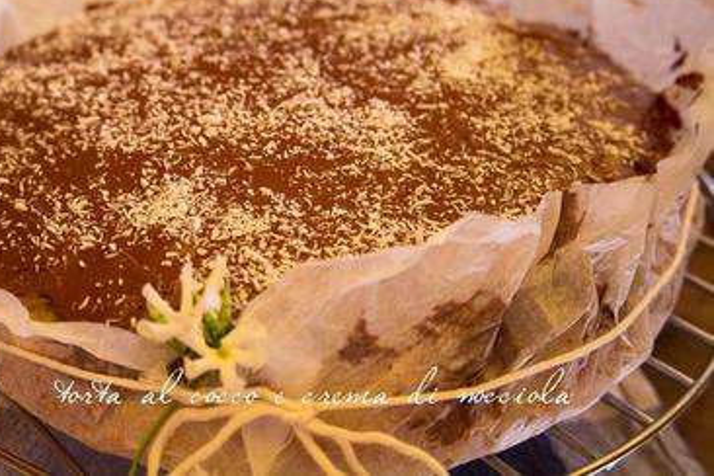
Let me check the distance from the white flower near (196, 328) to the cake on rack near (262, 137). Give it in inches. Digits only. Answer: 4.1
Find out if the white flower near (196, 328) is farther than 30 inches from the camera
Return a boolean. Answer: false
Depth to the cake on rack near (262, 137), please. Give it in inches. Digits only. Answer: 18.5
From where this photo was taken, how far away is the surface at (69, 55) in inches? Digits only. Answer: 21.0
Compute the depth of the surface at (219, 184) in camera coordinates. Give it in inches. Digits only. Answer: 17.7
